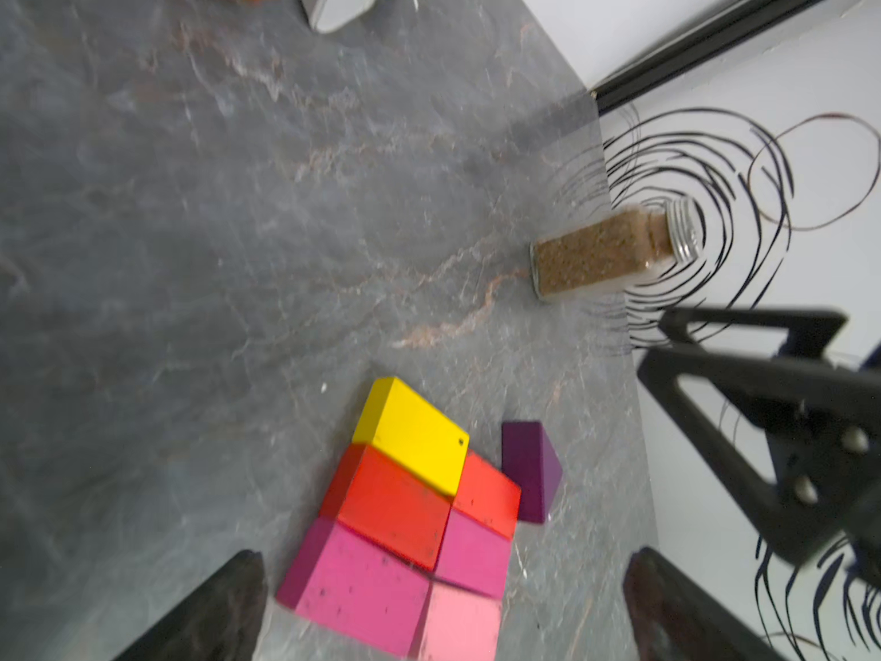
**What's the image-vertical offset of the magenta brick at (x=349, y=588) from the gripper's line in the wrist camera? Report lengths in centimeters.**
Down 5.0 centimetres

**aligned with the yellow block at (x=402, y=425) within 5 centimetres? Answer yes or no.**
Yes

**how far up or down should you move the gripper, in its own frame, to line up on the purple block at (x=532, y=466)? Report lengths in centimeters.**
Down 8.2 centimetres

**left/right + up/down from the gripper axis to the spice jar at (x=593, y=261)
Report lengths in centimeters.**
Right 11.4 centimetres, up 1.2 centimetres

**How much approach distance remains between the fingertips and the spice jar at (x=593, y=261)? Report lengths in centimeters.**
22.2 centimetres

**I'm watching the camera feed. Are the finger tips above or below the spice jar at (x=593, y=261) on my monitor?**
Below

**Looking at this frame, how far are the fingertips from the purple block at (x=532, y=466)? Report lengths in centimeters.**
15.6 centimetres

